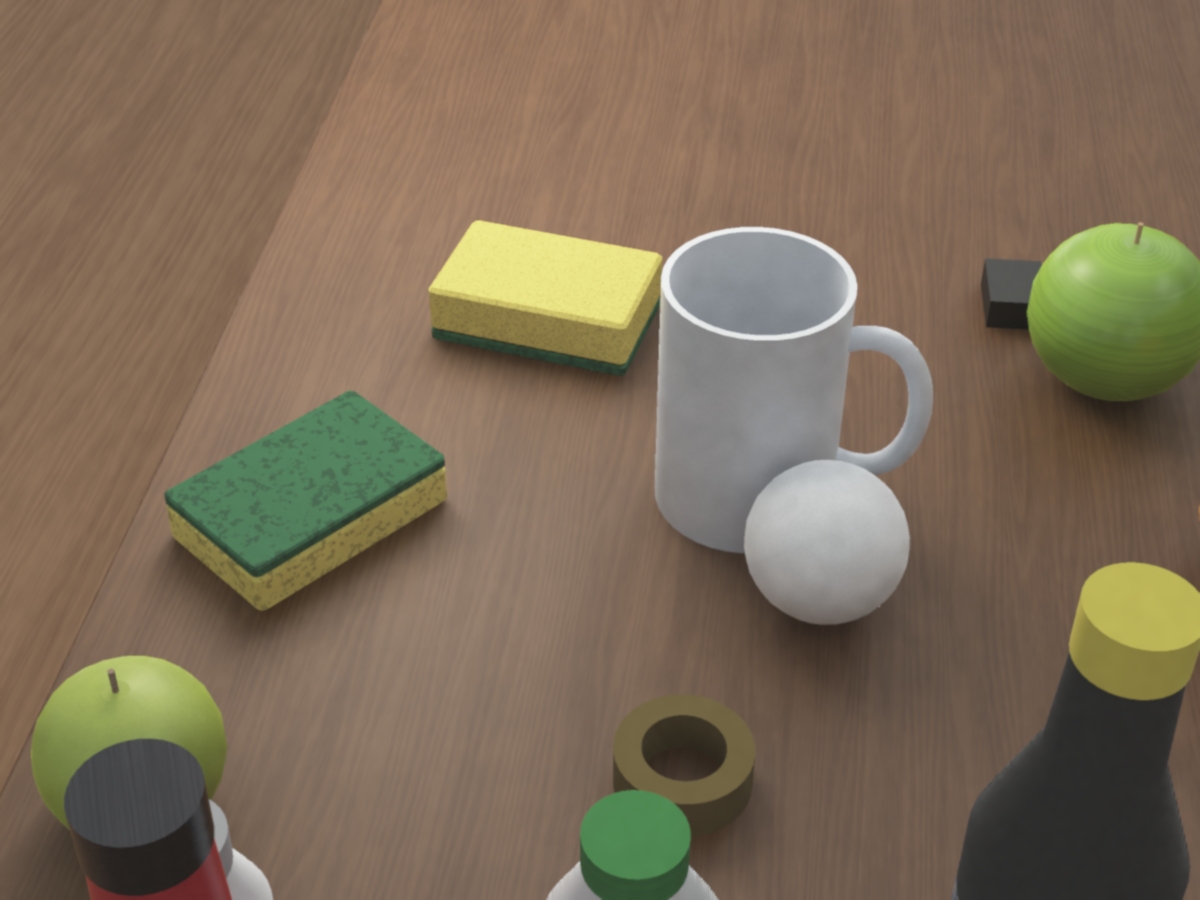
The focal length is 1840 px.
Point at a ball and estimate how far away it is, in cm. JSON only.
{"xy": [826, 542], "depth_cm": 71.6}
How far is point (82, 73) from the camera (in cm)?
245.1
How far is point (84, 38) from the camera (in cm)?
252.5
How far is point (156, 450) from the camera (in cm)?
186.4
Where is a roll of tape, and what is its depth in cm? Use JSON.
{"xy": [693, 732], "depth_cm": 70.3}
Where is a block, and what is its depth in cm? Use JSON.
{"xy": [1007, 292], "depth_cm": 91.2}
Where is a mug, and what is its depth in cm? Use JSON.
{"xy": [760, 384], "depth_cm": 73.2}
